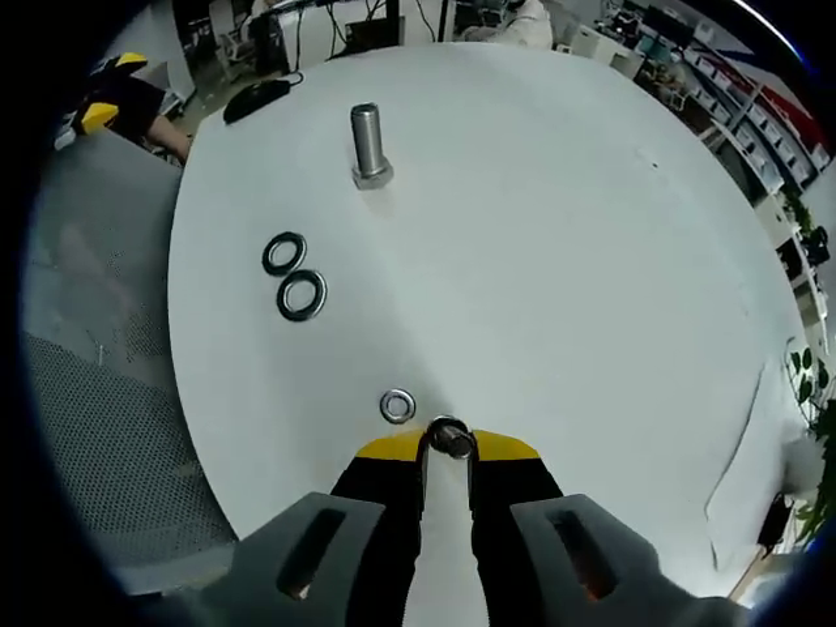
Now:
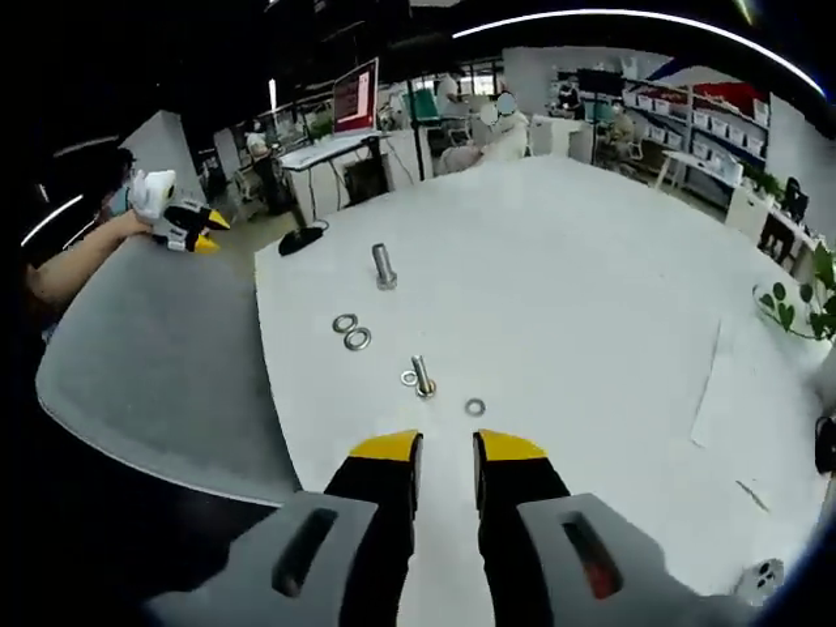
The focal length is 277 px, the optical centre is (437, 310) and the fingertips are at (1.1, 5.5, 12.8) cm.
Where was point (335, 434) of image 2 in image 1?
[262, 479]
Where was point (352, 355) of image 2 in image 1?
[289, 331]
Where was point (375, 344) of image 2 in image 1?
[330, 312]
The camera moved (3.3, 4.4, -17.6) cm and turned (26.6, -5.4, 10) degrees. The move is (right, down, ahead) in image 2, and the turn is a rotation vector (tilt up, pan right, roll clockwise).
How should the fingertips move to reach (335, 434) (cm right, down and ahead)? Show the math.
In image 1: (262, 479)
Lens distortion: too large to triangulate
Estimated depth: about 24.0 cm
Right of the camera: about -10.1 cm
Down from the camera: about 12.2 cm
From the fingertips = (right, down, depth) - fingertips = (-10.1, 12.2, 24.0) - (1.1, 5.5, 12.8) = (-11.2, 6.7, 11.2) cm
Between the fingers? no
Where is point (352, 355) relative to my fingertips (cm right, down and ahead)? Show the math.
In image 1: (289, 331)
Lens distortion: small
Corrected for the turn = (289, 331) rotated by (-26.6, 5.4, -10) degrees = (317, 500)
Shift in y = 500 - 355 = 145 px
Pixels from centre = 500 - 310 = 190 px
Depth = (focal length * move down - pixels from centre * move ahead) / shift = (277 * 4.4 - 190 * (-17.6)) / 145 = (1218.8 - (-3344)) / 145 = 4562.8 / 145 = 31.5 cm
Right of the camera: about -10.2 cm
Down from the camera: about 5.3 cm
From the fingertips = (right, down, depth) - fingertips = (-10.2, 5.3, 31.5) - (1.1, 5.5, 12.8) = (-11.3, -0.2, 18.7) cm
Between the fingers? no
